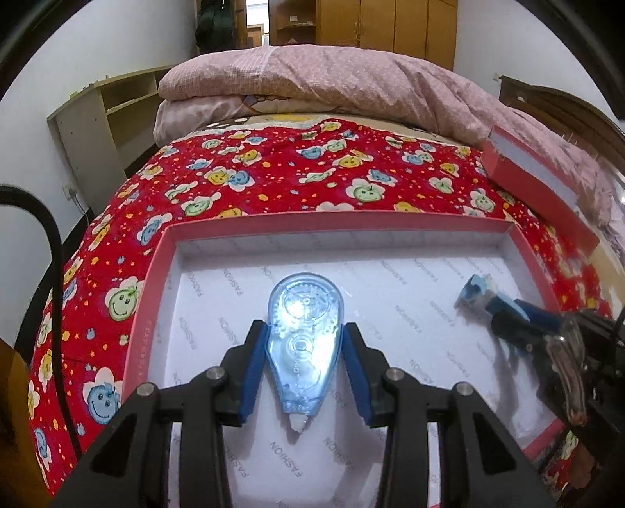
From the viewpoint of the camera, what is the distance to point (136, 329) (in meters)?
0.095

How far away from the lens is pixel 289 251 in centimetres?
15.5

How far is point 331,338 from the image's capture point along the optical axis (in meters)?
0.112

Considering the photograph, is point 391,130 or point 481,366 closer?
point 481,366

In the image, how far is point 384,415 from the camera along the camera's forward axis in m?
0.063

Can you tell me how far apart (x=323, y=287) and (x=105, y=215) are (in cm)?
29.8

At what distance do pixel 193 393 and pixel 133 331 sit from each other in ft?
0.179

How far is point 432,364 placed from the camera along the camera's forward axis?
11.8cm

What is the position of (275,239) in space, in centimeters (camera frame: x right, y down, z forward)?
(-1.7, -1.7, 14.8)

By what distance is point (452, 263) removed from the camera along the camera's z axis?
159mm

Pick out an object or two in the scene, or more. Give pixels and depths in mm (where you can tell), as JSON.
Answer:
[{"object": "pink quilt", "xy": [332, 86], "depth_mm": 452}, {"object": "clear blue correction tape dispenser", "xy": [303, 339]}, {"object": "shallow red box", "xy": [161, 275], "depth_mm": 126}, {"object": "red box lid", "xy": [534, 183]}]

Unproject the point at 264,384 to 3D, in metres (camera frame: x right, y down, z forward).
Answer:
(-0.020, 0.061, 0.112)

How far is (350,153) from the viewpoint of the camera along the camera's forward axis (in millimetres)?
281

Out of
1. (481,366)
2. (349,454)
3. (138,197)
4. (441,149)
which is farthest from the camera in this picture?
(441,149)

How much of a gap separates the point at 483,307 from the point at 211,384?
16.3 cm

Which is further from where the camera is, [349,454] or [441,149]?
[441,149]

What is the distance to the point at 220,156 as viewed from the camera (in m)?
0.293

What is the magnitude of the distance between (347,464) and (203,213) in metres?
0.215
